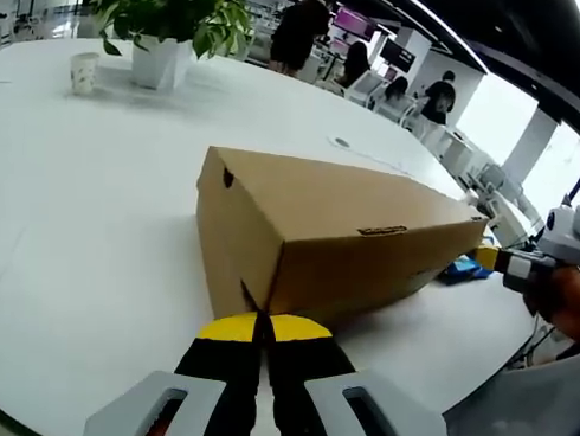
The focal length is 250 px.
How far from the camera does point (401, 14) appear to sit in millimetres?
4143

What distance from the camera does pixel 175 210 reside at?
0.843 feet

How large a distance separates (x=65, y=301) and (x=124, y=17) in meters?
0.50

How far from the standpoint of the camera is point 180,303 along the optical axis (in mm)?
191

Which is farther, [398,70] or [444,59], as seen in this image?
[444,59]

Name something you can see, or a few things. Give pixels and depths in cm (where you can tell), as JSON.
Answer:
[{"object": "potted plant", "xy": [168, 15], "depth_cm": 30.2}, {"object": "paper cup", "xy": [84, 72], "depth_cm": 29.8}, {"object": "brown cardboard shoe box", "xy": [340, 241], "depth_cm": 10.3}, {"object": "white table", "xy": [20, 217]}]

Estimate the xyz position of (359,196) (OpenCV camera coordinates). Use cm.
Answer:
(4.6, -1.4, 16.0)

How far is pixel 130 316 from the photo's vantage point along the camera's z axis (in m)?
0.16

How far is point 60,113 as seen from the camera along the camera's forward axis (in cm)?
27.1

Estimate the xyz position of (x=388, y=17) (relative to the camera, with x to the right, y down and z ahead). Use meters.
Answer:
(2.933, -5.432, 4.855)

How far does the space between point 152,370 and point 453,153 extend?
5.24 meters

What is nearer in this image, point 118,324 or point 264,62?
point 118,324

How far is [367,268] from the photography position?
0.13 metres

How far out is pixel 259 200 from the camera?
0.384 feet

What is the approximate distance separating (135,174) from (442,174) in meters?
1.04

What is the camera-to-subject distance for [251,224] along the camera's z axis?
0.383 feet

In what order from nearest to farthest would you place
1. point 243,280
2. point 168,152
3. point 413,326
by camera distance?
point 243,280
point 413,326
point 168,152

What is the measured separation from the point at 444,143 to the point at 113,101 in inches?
201.66
